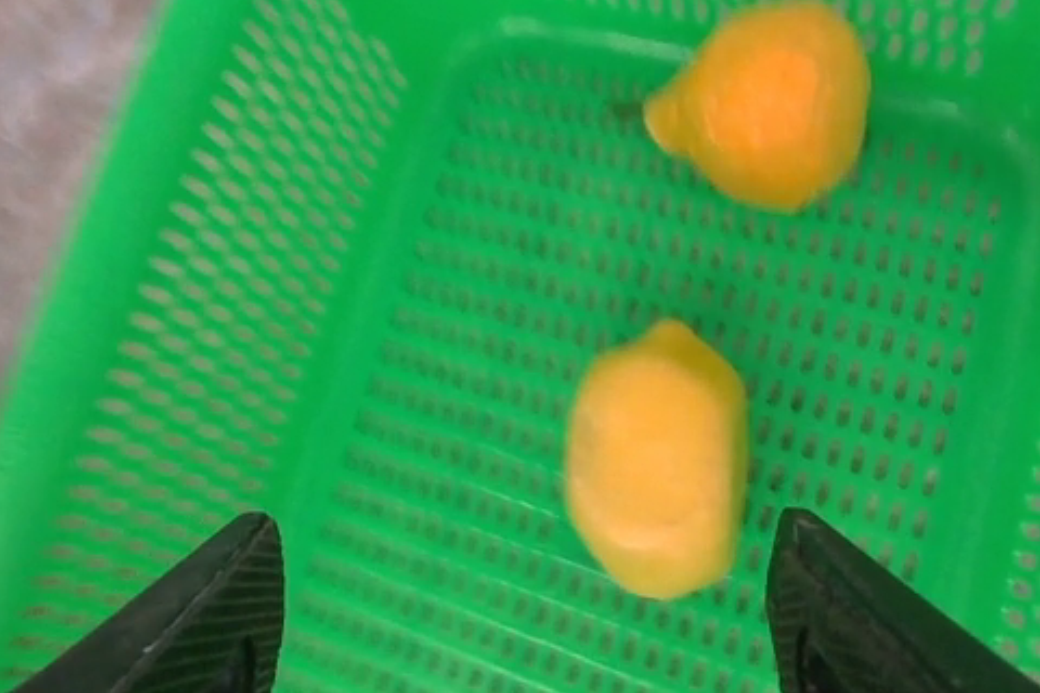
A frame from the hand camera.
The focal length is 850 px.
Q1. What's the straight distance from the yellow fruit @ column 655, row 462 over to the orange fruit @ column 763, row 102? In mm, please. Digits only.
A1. 94

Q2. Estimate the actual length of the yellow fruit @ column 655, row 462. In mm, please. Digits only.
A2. 70

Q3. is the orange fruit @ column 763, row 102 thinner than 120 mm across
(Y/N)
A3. Y.

